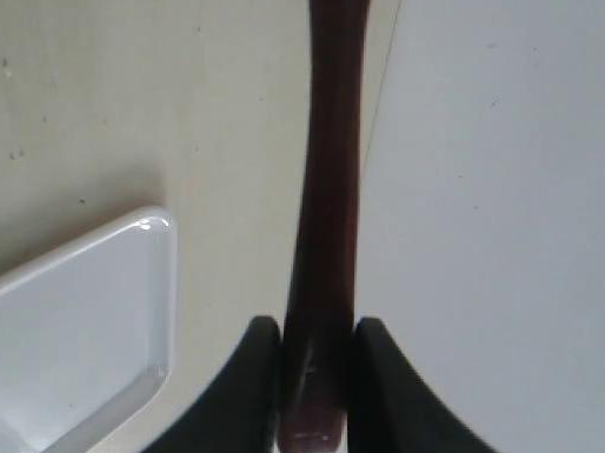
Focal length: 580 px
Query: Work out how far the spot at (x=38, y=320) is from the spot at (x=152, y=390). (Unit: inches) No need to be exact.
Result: 6
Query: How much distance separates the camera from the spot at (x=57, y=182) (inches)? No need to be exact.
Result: 12
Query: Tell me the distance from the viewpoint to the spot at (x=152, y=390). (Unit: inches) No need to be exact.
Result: 18
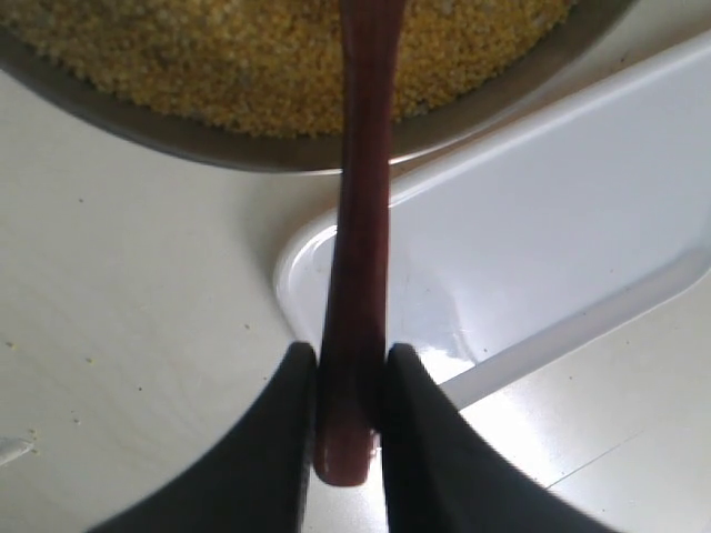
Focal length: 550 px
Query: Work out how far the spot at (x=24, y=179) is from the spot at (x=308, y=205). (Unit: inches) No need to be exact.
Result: 4
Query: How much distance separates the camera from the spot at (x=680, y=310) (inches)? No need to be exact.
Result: 16
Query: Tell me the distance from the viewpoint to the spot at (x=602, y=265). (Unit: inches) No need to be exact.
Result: 13
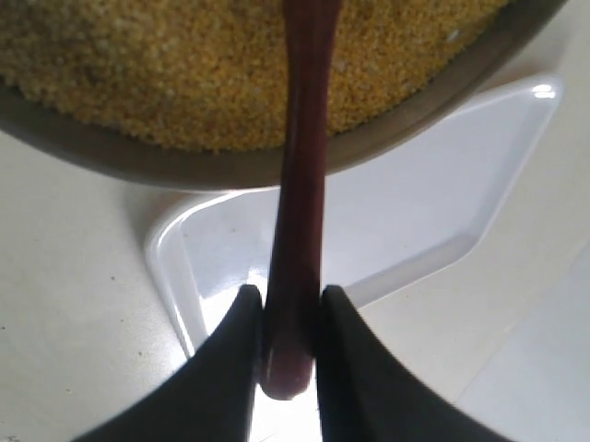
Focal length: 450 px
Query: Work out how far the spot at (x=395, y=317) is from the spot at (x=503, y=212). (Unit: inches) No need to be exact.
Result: 6
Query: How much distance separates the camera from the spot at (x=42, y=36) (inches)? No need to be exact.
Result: 3
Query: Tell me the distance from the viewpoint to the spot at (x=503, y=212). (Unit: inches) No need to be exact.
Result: 16
